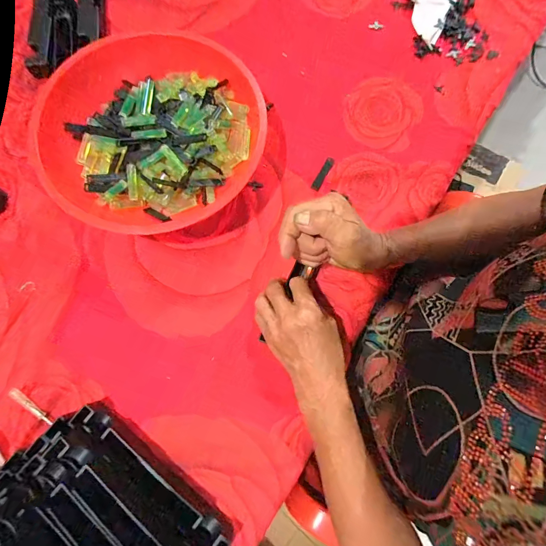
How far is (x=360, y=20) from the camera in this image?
0.481m

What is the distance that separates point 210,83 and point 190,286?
0.244m

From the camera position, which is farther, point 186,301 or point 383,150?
point 383,150

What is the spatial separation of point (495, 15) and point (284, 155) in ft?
1.245

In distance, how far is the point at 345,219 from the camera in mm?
296

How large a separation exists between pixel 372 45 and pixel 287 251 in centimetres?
36.8

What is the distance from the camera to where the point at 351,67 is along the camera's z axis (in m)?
0.461

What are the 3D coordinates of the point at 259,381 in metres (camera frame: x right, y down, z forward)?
(-0.014, 0.117, 0.357)

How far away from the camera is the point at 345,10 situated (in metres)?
0.489

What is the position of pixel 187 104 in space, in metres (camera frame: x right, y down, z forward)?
(-0.104, -0.204, 0.400)

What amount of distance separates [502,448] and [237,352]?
24.9 cm

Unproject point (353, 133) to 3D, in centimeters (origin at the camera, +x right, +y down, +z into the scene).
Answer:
(10.7, -18.5, 44.0)

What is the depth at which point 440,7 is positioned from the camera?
470mm

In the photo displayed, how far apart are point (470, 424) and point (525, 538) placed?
0.057 m

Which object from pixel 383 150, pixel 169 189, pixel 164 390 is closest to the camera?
pixel 164 390

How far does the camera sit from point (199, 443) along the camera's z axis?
346 millimetres

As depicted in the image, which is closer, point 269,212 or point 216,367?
point 216,367

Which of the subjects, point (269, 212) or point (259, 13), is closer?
point (269, 212)

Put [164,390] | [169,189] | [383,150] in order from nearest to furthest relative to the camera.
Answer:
1. [164,390]
2. [169,189]
3. [383,150]

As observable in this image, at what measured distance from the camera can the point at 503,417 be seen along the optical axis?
0.187 m

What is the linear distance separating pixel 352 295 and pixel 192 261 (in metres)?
0.194

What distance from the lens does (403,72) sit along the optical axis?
1.516ft

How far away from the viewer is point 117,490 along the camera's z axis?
0.309 m
